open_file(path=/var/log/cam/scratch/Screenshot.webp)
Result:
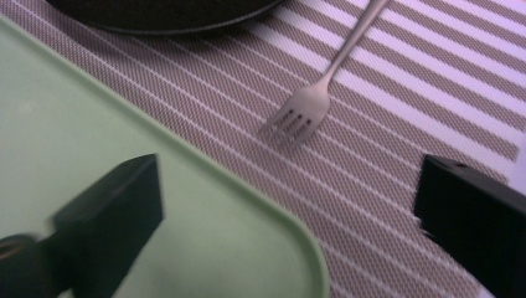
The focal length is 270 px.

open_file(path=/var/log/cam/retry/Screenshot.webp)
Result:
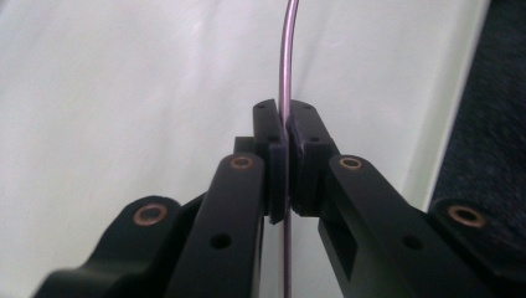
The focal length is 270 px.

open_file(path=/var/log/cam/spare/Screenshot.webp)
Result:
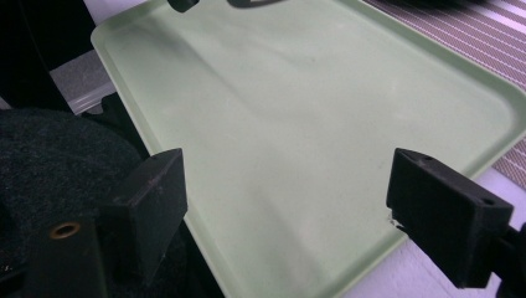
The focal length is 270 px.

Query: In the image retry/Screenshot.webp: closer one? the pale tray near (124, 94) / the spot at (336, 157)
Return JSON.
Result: {"value": "spot at (336, 157)"}
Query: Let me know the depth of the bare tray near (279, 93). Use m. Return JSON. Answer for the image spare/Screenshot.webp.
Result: {"value_m": 0.249}
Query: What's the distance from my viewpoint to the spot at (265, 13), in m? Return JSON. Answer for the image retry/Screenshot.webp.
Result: {"value_m": 0.163}
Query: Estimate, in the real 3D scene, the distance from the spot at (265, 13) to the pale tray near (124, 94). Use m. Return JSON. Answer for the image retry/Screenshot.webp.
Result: {"value_m": 0.095}
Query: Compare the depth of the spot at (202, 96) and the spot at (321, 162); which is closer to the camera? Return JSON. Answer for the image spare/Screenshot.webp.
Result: {"value": "spot at (321, 162)"}
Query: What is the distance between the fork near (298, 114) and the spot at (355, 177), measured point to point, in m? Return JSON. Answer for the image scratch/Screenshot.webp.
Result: {"value_m": 0.047}
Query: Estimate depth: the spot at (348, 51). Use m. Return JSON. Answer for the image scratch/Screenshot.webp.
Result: {"value_m": 0.176}
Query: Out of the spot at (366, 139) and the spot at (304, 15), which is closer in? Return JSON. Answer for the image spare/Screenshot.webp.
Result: {"value": "spot at (366, 139)"}
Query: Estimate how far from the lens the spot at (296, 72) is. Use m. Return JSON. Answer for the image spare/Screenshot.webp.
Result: {"value_m": 0.261}
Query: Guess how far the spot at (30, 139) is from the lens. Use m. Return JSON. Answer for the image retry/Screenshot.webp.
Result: {"value_m": 0.138}
